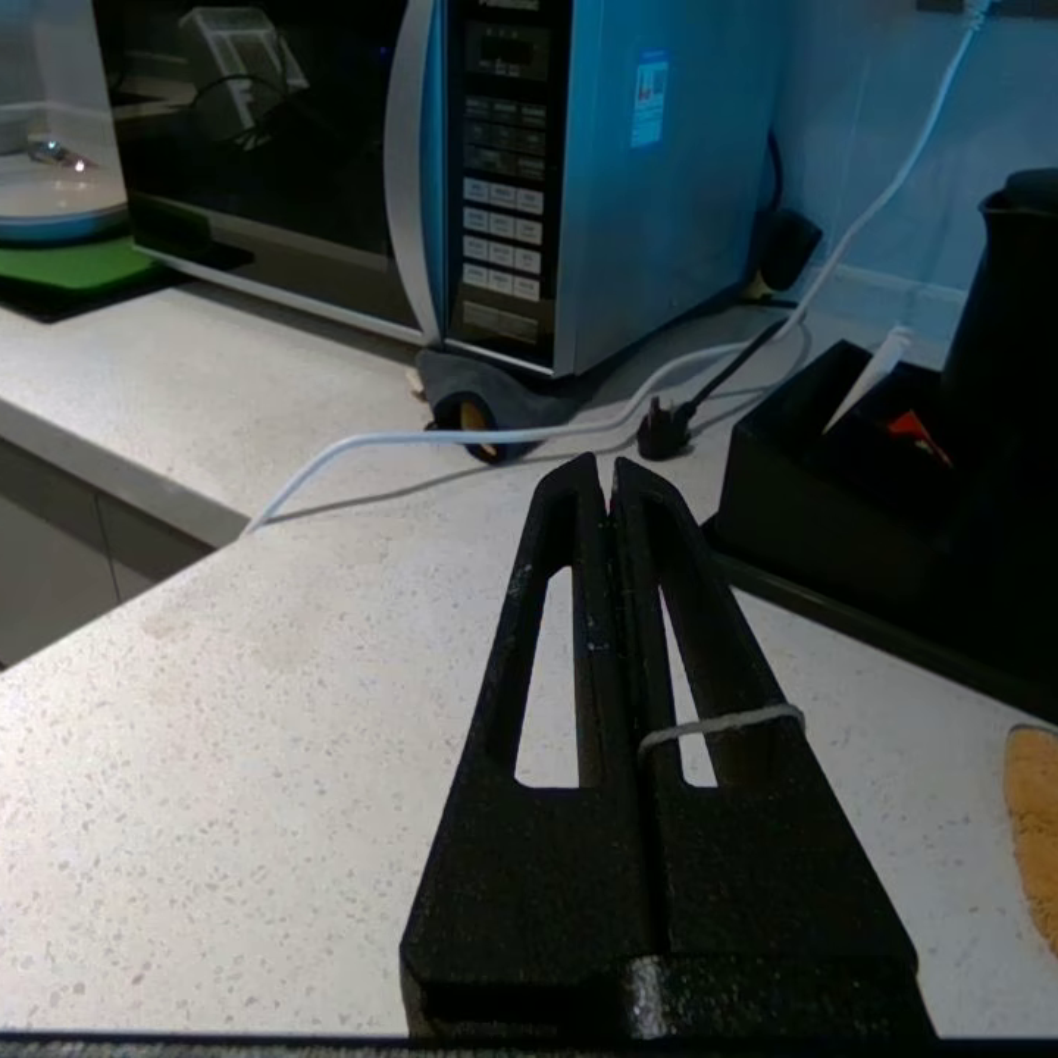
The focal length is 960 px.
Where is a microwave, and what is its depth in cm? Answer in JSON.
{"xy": [459, 171], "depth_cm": 65.0}
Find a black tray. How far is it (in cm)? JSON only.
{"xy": [1027, 597], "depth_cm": 51.7}
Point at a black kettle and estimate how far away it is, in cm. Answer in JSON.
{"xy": [1054, 384], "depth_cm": 58.5}
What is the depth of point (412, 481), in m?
0.623
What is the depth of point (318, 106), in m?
0.706
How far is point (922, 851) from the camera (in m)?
0.389
